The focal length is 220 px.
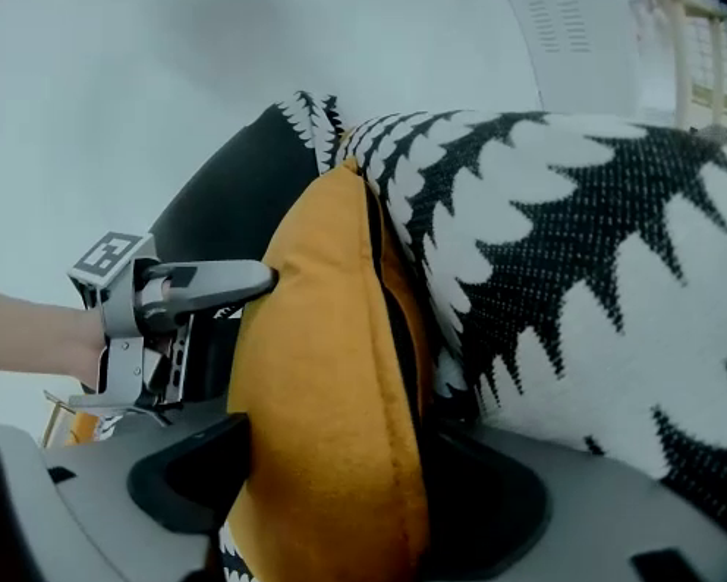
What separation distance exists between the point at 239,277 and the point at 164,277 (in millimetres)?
59

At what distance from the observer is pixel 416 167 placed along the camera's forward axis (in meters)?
0.123

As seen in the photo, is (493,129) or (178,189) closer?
(493,129)

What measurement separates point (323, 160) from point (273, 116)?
126mm

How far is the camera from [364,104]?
0.387 m

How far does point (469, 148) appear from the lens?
87 millimetres

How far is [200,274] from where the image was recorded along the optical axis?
5.10 inches

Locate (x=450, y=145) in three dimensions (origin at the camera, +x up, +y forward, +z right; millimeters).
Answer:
(72, 99, 44)

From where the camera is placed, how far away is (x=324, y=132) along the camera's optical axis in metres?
0.328

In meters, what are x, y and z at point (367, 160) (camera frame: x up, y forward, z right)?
(0.130, 0.207, 0.006)

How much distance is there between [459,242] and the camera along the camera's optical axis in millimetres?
90

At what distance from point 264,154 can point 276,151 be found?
0.073 ft

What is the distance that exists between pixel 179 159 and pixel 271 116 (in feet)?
0.752

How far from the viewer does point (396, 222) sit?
0.486 ft

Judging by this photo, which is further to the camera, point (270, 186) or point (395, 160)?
point (270, 186)

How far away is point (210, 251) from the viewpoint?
0.388 metres

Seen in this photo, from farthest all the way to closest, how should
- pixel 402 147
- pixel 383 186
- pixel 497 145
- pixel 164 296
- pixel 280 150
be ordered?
pixel 280 150 > pixel 383 186 > pixel 402 147 > pixel 164 296 > pixel 497 145
